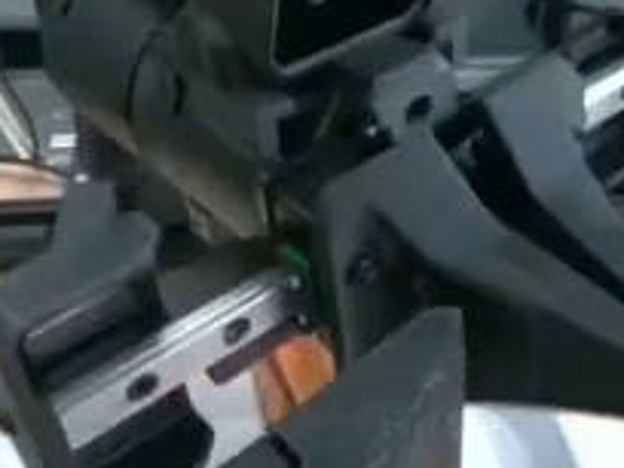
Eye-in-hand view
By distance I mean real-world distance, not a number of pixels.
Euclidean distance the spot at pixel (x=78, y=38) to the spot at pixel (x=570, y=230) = 144 millimetres.
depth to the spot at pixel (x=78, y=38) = 267 millimetres.
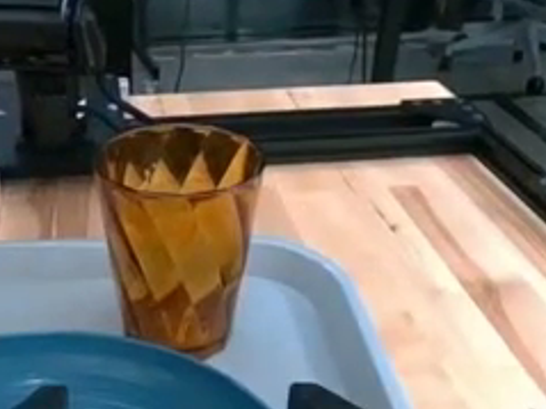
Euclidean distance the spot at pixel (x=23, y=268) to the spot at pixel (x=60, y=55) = 187 millimetres.
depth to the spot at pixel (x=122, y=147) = 401 millimetres.
